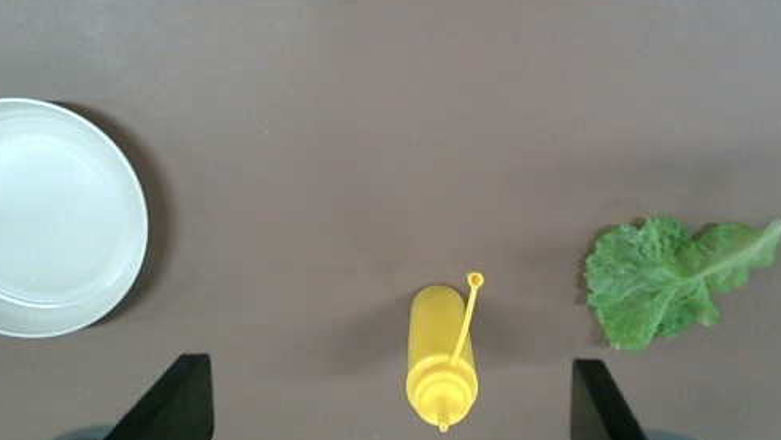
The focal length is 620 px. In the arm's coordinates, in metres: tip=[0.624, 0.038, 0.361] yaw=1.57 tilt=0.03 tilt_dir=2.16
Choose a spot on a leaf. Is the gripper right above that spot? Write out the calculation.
Leaf: pixel (653, 274)
Spot straight below the gripper: (410, 176)
Offset right in the image ≈ 0.207 m
Offset up in the image ≈ -0.086 m
Image right, in the arm's axes = (cos(yaw), sin(yaw)) = (cos(1.57), sin(1.57)) = (0.001, 1.000)
Image up, in the arm's axes = (-sin(yaw), cos(yaw)) = (-1.000, 0.001)
Move = offset right · image right + offset up · image up = 0.207 · (0.001, 1.000) + (-0.086) · (-1.000, 0.001) = (0.086, 0.207) m
Goal = tip + move = (0.624, 0.038) + (0.086, 0.207) = (0.710, 0.245) m
Distance to move = √(0.086² + 0.207²) = 0.224 m
Lined up (within 0.02 m)? 0.224 ≥ 0.02, so no
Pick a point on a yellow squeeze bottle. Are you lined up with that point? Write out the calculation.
Yellow squeeze bottle: pixel (442, 383)
Spot straight below the gripper: (410, 176)
Offset right in the image ≈ 0.020 m
Offset up in the image ≈ -0.115 m
Image right, in the arm's axes = (cos(yaw), sin(yaw)) = (cos(1.57), sin(1.57)) = (0.001, 1.000)
Image up, in the arm's axes = (-sin(yaw), cos(yaw)) = (-1.000, 0.001)
Move = offset right · image right + offset up · image up = 0.020 · (0.001, 1.000) + (-0.115) · (-1.000, 0.001) = (0.115, 0.020) m
Goal = tip + move = (0.624, 0.038) + (0.115, 0.020) = (0.739, 0.058) m
Distance to move = √(0.115² + 0.020²) = 0.117 m
Lined up (within 0.02 m)? 0.117 ≥ 0.02, so no
